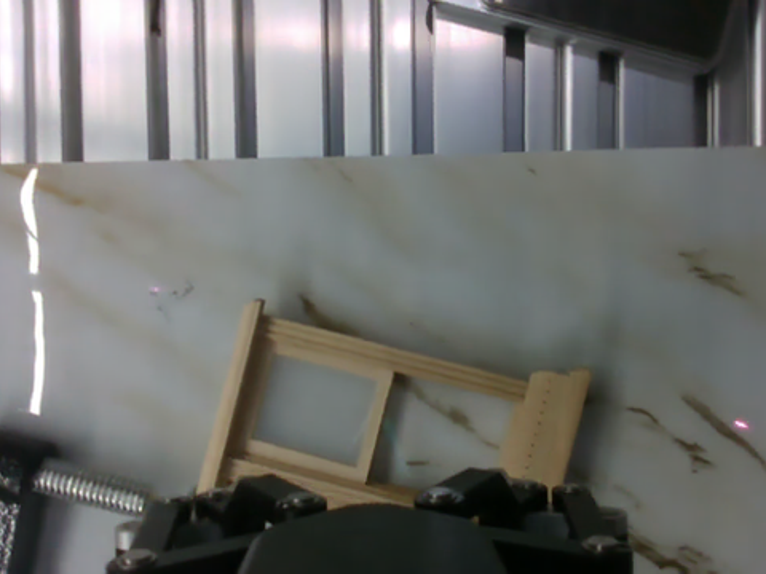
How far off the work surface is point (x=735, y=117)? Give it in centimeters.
About 0 cm.
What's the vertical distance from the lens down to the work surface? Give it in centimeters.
About 32 cm.
